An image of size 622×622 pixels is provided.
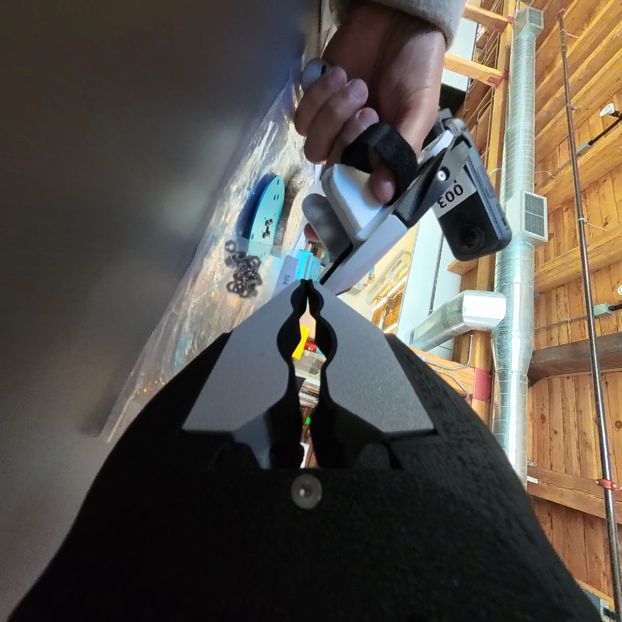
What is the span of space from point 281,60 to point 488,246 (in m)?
0.194

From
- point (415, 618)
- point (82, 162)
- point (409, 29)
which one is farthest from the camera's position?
point (409, 29)

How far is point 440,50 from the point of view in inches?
6.04

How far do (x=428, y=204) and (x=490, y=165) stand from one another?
5.239 metres

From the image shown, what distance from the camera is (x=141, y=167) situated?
0.076 m

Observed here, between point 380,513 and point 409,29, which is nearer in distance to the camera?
point 380,513

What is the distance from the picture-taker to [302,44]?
0.536 feet

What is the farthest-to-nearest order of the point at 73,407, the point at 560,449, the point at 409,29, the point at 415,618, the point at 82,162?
the point at 560,449, the point at 409,29, the point at 73,407, the point at 82,162, the point at 415,618

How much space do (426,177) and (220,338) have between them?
151mm

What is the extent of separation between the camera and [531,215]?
304.1 centimetres

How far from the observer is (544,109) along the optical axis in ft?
12.834

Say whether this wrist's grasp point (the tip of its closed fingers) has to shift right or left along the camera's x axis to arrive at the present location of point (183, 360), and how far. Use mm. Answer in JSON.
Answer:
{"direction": "left", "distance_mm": 73}

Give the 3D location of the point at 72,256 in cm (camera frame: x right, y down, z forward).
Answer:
(-5.9, -1.4, 6.5)

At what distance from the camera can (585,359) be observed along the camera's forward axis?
218.7 centimetres

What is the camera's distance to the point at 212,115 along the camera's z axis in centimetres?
10.0

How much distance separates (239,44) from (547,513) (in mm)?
3663

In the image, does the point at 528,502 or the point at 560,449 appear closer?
the point at 528,502

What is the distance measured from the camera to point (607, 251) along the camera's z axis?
2456 mm

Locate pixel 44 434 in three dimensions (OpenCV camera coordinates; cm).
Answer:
(-7.7, 3.6, 7.5)

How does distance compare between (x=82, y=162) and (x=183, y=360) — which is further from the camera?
(x=183, y=360)

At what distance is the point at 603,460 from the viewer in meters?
1.609

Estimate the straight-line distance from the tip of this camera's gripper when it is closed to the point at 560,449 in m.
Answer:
3.518

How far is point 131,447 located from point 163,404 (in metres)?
0.012

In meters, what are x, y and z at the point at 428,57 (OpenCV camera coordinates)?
(0.068, -0.147, 0.151)

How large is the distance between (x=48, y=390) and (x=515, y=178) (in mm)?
4706

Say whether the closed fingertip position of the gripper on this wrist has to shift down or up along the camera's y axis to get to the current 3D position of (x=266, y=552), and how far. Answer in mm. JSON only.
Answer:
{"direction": "down", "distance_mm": 54}

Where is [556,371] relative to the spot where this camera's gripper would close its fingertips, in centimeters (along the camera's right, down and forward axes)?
(240.1, 60.5, 239.7)
